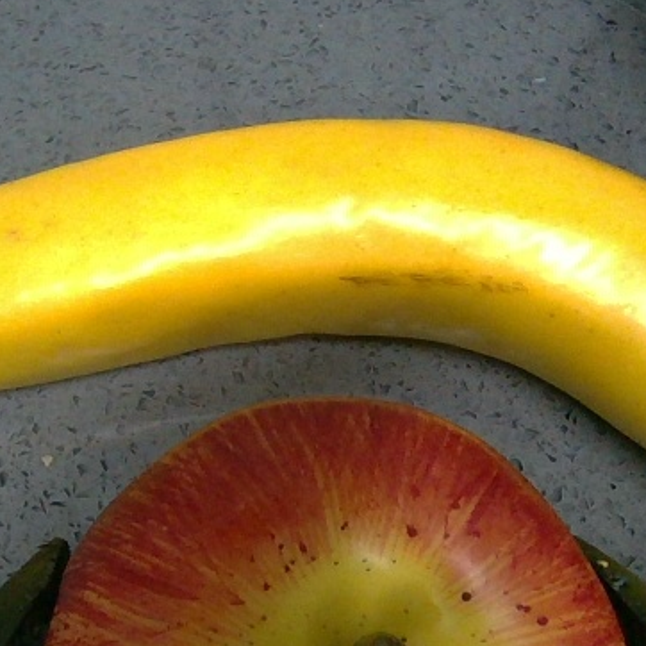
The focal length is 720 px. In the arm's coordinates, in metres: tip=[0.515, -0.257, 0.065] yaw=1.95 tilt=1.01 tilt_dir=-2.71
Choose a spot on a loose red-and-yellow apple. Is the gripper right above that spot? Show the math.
Loose red-and-yellow apple: at (339, 623)
Going straight down, the gripper lands at: (300, 551)
Gap right in the image ≈ 0.003 m
Gap up in the image ≈ -0.016 m
Image right, in the arm's axes = (cos(yaw), sin(yaw)) = (cos(1.95), sin(1.95)) = (-0.370, 0.929)
Image up, in the arm's axes = (-sin(yaw), cos(yaw)) = (-0.929, -0.370)
Move = gap right · image right + gap up · image up = 0.003 · (-0.370, 0.929) + (-0.016) · (-0.929, -0.370) = (0.014, 0.009) m
New position = tip + move = (0.515, -0.257) + (0.014, 0.009) = (0.529, -0.248) m
Length of the move = √(0.014² + 0.009²) = 0.017 m
Lined up (within 0.02 m)? 0.017 < 0.02, so yes
